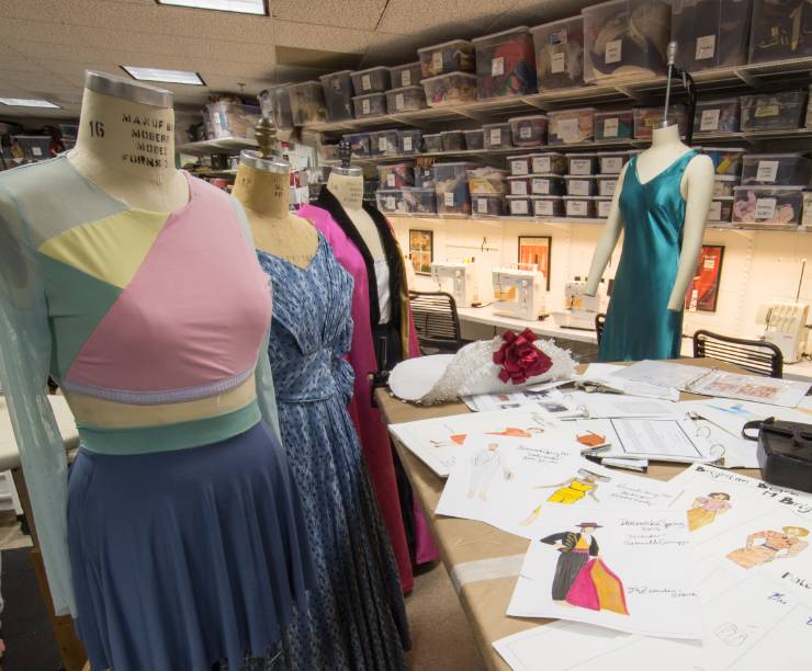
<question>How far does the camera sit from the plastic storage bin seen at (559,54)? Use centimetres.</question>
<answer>279.6</answer>
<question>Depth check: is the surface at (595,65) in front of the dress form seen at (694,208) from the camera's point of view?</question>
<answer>No.</answer>
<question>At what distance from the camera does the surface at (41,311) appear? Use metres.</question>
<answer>1.092</answer>
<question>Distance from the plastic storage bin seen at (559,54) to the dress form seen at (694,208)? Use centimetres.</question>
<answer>106.1</answer>
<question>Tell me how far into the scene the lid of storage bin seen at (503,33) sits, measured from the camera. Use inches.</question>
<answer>115.6</answer>
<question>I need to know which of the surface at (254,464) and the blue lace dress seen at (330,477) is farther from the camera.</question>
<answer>blue lace dress seen at (330,477)</answer>
